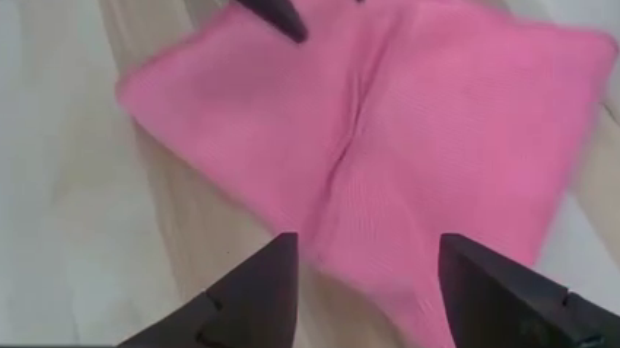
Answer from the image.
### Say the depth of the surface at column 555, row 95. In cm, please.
About 20 cm from the camera.

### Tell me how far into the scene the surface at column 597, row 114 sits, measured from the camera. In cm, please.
I'd say 22 cm.

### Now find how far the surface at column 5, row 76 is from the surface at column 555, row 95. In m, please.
They're about 0.27 m apart.

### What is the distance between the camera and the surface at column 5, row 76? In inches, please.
10 in, roughly.

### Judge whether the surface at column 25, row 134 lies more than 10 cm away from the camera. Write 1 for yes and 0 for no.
1

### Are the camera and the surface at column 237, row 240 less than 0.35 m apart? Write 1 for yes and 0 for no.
1

